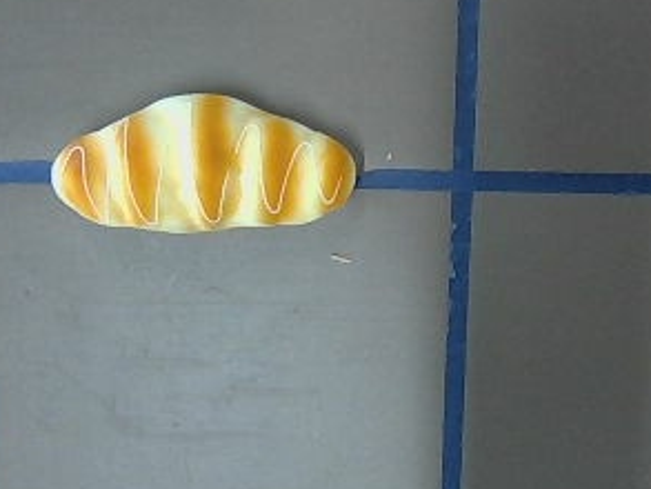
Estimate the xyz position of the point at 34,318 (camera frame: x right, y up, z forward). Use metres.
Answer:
(-0.140, -0.036, 0.516)

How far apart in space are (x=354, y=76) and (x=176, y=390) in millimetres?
175

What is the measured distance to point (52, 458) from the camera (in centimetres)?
52.7

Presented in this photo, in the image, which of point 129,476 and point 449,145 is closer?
point 449,145

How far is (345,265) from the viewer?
0.50 meters

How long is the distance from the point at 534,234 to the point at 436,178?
0.05 metres

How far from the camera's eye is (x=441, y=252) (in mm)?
497

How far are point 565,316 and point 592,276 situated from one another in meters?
0.02

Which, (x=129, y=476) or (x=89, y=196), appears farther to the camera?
(x=129, y=476)

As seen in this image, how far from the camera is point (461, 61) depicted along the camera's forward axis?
0.48 m

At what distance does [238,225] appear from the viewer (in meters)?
0.48

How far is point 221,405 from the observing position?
516 mm

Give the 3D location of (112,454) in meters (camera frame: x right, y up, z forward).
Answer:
(-0.105, -0.105, 0.525)

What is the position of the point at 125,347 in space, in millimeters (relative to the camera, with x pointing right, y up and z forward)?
(-97, -51, 515)

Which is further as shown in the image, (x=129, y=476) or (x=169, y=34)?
(x=129, y=476)

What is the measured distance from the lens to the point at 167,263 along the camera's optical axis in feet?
1.67

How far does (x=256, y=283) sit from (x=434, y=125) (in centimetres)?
11.4

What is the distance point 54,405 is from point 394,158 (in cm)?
20.7

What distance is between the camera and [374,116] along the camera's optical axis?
0.49m

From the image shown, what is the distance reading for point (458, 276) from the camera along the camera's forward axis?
0.50 meters

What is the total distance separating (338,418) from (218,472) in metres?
0.07
